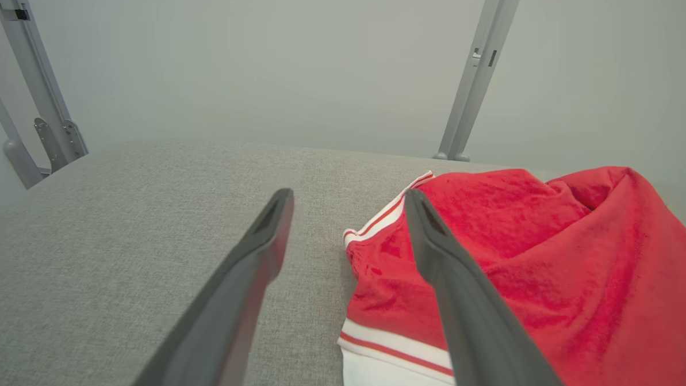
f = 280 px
How much distance separates the camera from the garment at <548, 260>?
[A] 0.47m
[B] 0.22m
B
farther from camera: the spot at pixel <588, 351> or the spot at pixel <456, 102>?
[A] the spot at pixel <588, 351>
[B] the spot at pixel <456, 102>
B
Tell me how far it is between the spot at pixel <456, 102> and the garment at <548, 260>.
[A] 0.79m
[B] 0.54m
B
distance from the spot at pixel <418, 168> to the spot at pixel <152, 339>?
[A] 0.09m
[B] 0.05m
[C] 0.34m
[D] 0.18m
C
How far back from the lens is the spot at pixel <574, 358>?
[A] 0.28m
[B] 0.12m
[C] 0.18m
C
Can you see whether the spot at pixel <152, 339> or the spot at pixel <72, 267> is farther from the camera?
[A] the spot at pixel <152, 339>
[B] the spot at pixel <72, 267>
B
Along the viewing direction, how far away is the spot at pixel <418, 168>?
[A] 0.62m
[B] 0.98m
[C] 0.40m
[D] 0.25m
C
